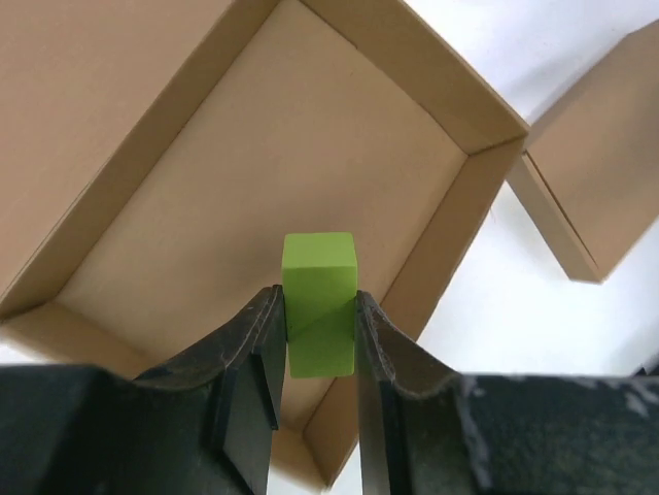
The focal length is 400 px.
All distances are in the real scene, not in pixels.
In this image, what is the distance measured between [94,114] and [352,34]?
6.92 inches

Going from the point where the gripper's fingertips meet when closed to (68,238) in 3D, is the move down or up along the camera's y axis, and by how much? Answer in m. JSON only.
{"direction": "up", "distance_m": 0.022}

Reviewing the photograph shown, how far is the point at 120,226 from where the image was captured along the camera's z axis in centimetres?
24.1

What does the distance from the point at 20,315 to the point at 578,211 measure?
0.37 metres

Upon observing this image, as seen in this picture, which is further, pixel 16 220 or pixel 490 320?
pixel 490 320

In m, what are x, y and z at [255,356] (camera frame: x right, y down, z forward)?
(-0.017, 0.022, 0.087)

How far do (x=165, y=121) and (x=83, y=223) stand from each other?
0.07 meters

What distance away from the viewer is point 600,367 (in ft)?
1.23

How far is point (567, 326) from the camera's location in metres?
0.36

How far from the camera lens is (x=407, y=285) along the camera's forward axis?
0.28 m

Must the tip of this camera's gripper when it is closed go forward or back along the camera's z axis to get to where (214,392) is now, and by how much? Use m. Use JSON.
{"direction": "back", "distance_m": 0.089}

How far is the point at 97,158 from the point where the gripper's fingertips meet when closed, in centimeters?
12.7

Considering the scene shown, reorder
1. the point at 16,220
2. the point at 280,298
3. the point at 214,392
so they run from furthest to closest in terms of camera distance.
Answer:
the point at 16,220
the point at 280,298
the point at 214,392

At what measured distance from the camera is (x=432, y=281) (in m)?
0.26

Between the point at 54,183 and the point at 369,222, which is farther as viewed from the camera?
the point at 369,222

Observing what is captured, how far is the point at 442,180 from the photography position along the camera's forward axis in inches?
12.27

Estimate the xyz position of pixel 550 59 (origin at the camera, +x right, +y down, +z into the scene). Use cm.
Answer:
(18.7, -16.6, 34.4)

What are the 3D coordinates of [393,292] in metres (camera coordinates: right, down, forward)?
(0.044, 0.030, 0.294)

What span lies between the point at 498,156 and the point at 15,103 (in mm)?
280

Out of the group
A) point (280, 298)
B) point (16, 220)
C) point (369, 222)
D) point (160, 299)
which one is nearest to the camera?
point (280, 298)

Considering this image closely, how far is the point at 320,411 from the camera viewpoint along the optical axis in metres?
0.28

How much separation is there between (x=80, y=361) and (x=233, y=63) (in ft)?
0.64

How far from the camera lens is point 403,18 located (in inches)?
9.43

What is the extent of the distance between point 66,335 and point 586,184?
1.221ft

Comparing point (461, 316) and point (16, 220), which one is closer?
point (16, 220)

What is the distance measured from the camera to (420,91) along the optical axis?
0.29 m

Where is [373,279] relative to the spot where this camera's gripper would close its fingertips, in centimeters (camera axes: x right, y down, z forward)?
(3.3, 0.5, 14.5)
